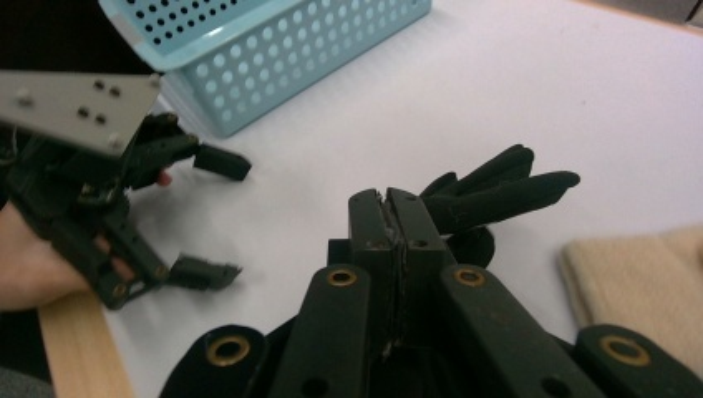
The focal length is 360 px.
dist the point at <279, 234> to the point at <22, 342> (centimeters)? Roughly 18.7 centimeters.
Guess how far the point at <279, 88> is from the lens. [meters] 0.330 meters or so.
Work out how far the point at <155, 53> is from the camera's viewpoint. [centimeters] Somewhere near 27.1 centimeters.
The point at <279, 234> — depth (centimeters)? It's roughly 26.1 centimeters from the lens.
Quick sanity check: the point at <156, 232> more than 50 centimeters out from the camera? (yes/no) No
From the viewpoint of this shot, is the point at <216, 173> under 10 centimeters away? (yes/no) No
